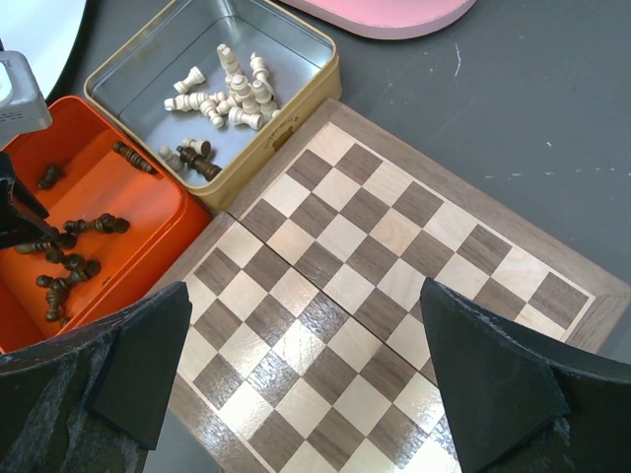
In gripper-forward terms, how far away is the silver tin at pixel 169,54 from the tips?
34.0 centimetres
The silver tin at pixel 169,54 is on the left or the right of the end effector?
left
